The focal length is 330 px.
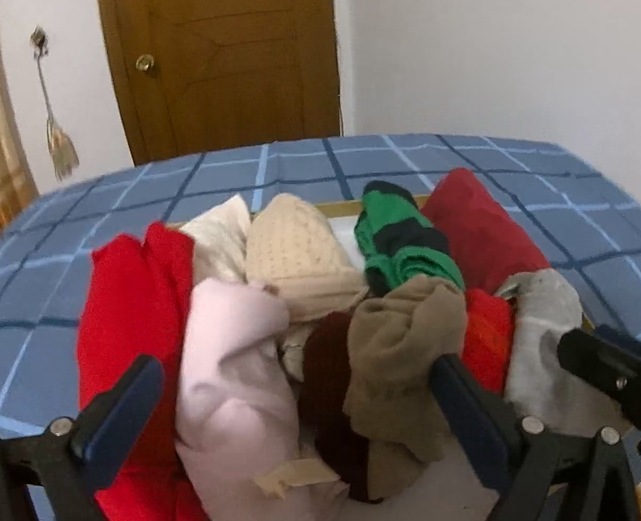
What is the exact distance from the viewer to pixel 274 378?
14.3 cm

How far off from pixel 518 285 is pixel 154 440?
20.7cm

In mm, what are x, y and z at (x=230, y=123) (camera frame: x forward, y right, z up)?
(1211, -359, 565)

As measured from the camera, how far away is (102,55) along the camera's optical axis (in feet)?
2.65

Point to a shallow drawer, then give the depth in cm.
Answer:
(348, 209), 29.4 cm

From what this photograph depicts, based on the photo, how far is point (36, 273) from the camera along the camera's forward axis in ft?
0.90

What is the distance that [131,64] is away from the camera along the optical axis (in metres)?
0.89

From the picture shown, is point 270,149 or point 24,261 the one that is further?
point 270,149

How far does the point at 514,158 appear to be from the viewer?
46.4 centimetres

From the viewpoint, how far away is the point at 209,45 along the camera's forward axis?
974mm

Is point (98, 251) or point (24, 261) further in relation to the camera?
point (24, 261)

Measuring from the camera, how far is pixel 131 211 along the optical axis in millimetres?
368

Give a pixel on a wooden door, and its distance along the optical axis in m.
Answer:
(227,26), 0.949 m

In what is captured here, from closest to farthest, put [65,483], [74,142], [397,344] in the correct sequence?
[65,483] < [397,344] < [74,142]

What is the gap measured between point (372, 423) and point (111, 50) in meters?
1.34

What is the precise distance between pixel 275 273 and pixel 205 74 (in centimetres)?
120.1

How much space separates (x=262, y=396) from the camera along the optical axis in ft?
0.42

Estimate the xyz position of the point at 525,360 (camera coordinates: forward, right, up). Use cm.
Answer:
(13.4, 10.4, -4.9)

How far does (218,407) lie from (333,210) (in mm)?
214
